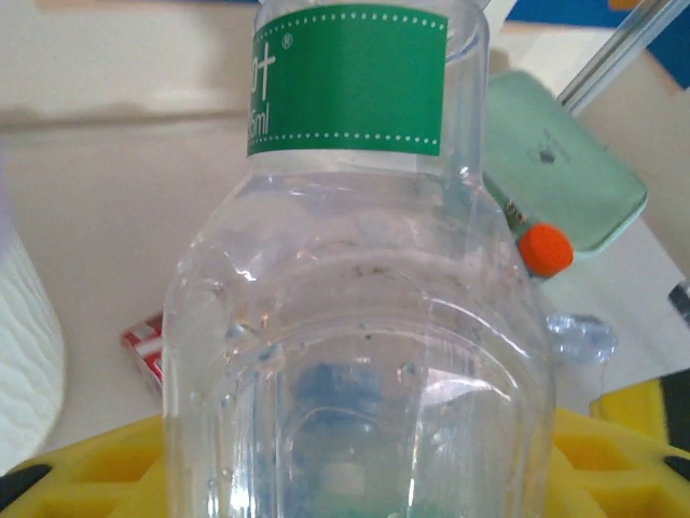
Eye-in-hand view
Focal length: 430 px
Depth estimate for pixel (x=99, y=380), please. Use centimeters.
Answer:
33.9
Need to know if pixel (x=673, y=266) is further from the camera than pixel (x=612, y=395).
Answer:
yes
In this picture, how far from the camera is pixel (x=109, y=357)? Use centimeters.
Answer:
34.8
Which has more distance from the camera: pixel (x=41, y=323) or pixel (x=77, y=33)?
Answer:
pixel (x=77, y=33)
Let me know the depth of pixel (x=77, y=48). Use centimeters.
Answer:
39.6
